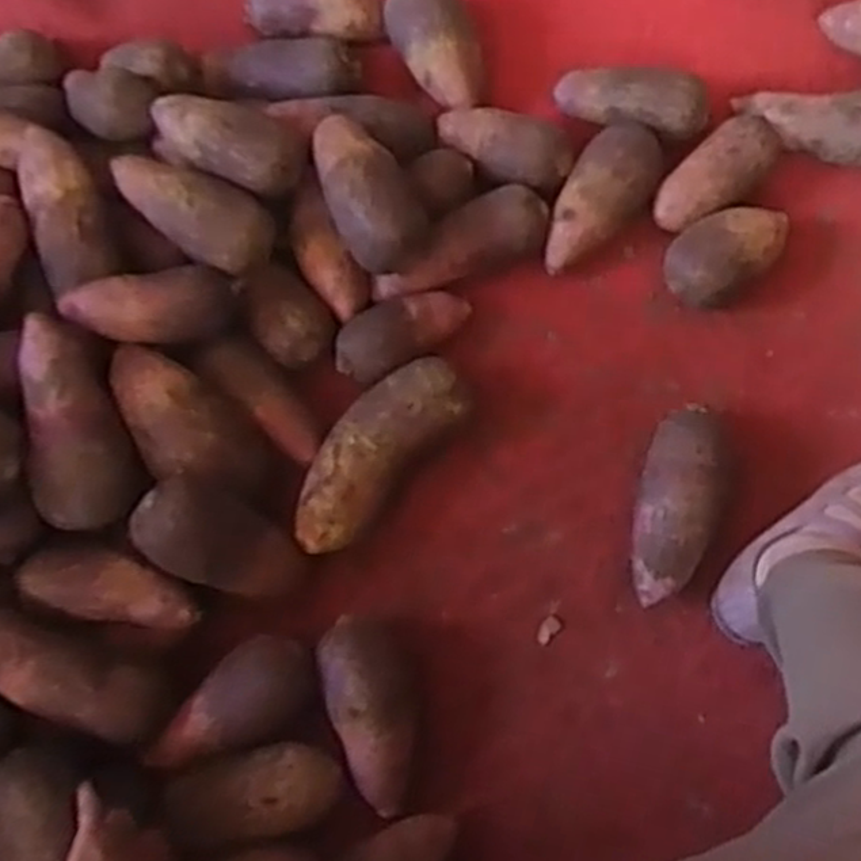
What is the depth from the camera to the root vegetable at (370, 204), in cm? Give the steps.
Edge pixels: (327, 115), (403, 267)
Actual span across the view ≈ 15.6 cm
Span in pixels = sqrt((403 - 327)^2 + (267 - 115)^2) = 170 px
Focal length ≈ 1000 px
Depth = focal length * actual span / span in pixels = 1000 * 15.6 / 170 = 91.8 cm
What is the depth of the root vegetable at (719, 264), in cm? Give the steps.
Edge pixels: (671, 295), (779, 211)
Actual span across the view ≈ 13.2 cm
Span in pixels = sqrt((779 - 671)^2 + (295 - 211)^2) = 137 px
Depth = focal length * actual span / span in pixels = 1000 * 13.2 / 137 = 96.4 cm
